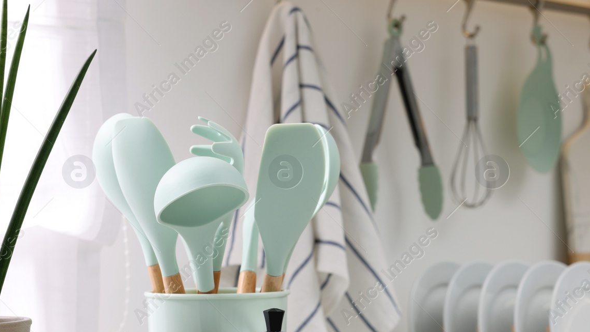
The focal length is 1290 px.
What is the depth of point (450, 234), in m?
1.745
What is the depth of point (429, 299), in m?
1.578
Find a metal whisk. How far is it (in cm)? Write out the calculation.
Pixel: (471, 137)
Edges: (469, 206), (471, 0)
Size in the image = √((471 - 469)² + (206 - 0)²) = 206 px
Actual size ≈ 28.2 cm
Depth = focal length × actual size / size in the image = 1290 × 28.2 / 206 = 176.6 cm
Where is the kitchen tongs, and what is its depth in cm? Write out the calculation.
Pixel: (415, 123)
Edges: (390, 17), (433, 219)
Size in the image = √((433 - 390)² + (219 - 17)²) = 207 px
Actual size ≈ 26.2 cm
Depth = focal length × actual size / size in the image = 1290 × 26.2 / 207 = 163.3 cm
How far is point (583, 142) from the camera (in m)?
1.899
